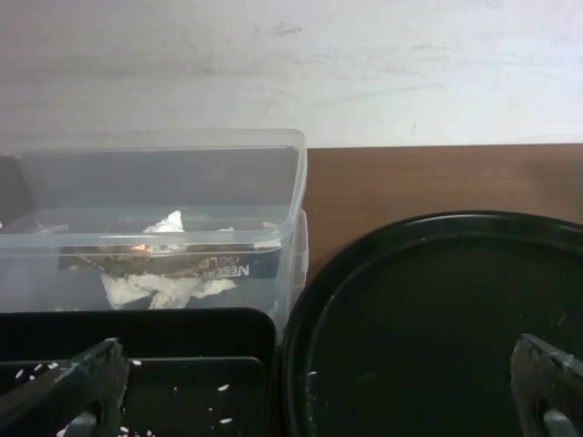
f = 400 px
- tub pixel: (176, 182)
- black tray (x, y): (176, 328)
